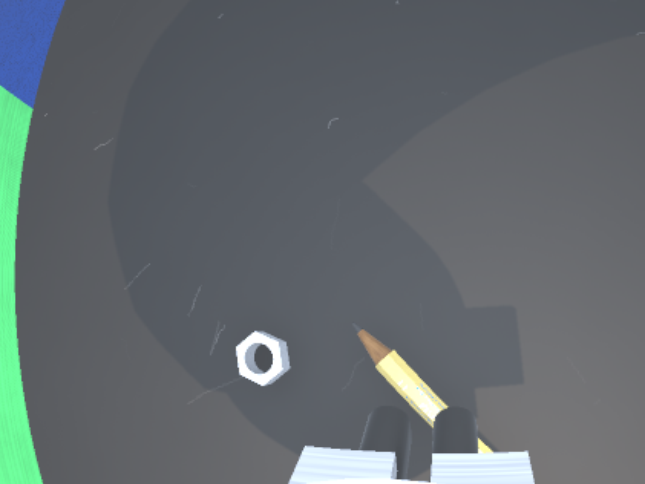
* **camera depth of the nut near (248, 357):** 14.7 centimeters
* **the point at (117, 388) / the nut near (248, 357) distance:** 6.8 centimeters
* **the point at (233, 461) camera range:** 14.5 centimeters
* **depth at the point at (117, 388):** 16.3 centimeters
